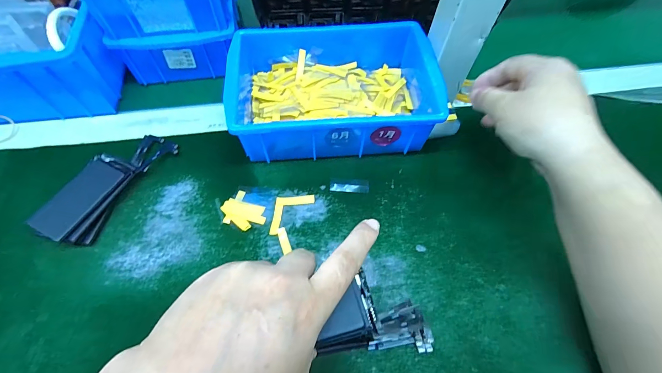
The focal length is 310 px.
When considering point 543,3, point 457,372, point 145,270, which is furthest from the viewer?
point 543,3

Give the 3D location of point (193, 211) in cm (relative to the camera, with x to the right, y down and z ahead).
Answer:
(-12.9, 2.3, 29.1)

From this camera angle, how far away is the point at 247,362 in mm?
125

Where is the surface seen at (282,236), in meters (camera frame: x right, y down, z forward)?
(-0.043, 0.045, 0.276)

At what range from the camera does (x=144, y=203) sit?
0.958 ft

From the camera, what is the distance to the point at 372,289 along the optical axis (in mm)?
259

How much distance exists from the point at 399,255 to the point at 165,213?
0.715ft

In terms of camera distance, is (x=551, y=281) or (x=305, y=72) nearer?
(x=551, y=281)

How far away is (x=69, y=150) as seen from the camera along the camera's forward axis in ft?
1.042

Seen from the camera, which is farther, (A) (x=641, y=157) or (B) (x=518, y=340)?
(A) (x=641, y=157)

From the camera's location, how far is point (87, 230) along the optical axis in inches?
10.42

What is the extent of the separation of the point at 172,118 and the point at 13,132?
0.532 ft

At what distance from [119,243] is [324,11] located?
321 millimetres

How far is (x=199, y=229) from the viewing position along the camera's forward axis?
281 mm

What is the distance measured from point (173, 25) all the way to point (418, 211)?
1.022 feet

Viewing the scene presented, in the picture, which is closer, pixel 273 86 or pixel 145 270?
pixel 145 270

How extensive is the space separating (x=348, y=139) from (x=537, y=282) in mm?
208

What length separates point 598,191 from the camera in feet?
0.628

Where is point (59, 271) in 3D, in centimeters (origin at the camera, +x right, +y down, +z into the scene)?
(-22.7, 7.1, 25.7)

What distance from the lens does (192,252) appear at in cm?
27.0

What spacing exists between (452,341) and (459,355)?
0.010 metres

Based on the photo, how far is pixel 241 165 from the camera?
1.040 feet

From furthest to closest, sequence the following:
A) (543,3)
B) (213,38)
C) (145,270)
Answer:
(543,3), (213,38), (145,270)
